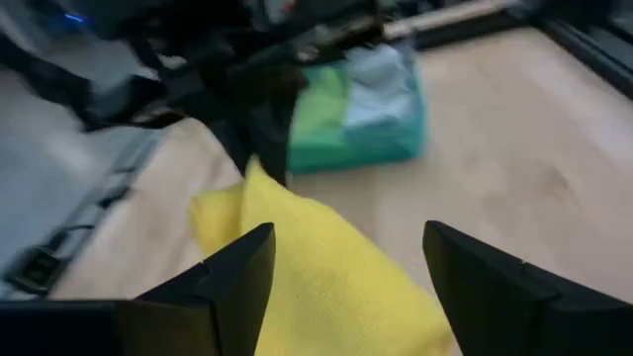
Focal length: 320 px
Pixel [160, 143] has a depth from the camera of 63.6 cm.
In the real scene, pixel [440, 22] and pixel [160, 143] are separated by 61.5 cm, point to point.
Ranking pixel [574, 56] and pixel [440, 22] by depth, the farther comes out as pixel [440, 22].
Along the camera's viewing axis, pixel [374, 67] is 45.3 cm out.
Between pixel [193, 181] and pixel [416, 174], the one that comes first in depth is pixel [416, 174].
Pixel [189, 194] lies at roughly 48.0 cm from the camera.
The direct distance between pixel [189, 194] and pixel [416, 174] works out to 32.7 cm.
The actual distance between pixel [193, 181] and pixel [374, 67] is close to 32.3 cm.
